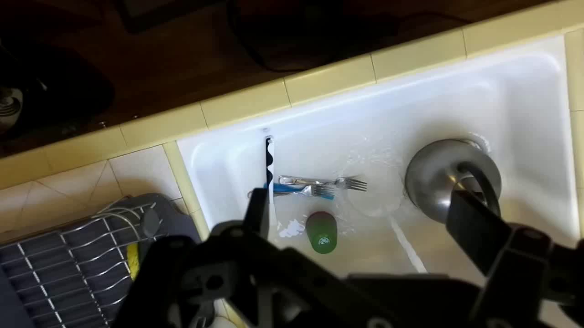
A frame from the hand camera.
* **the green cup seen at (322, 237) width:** 7.6 cm
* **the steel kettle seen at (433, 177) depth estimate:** 74.3 cm
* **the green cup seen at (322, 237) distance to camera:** 74.0 cm
